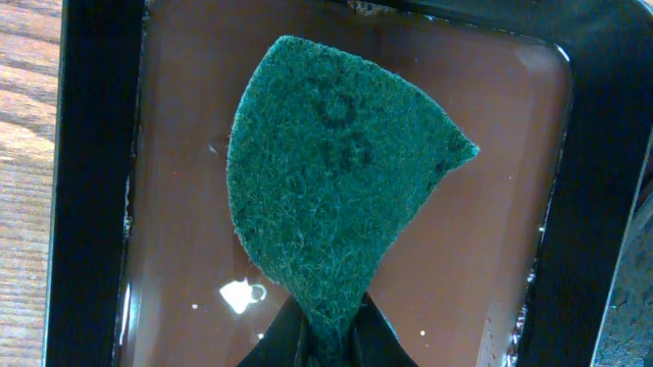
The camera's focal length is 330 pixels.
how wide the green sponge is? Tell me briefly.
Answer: My estimate is 4.4 centimetres.
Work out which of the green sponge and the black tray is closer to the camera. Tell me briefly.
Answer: The green sponge is closest.
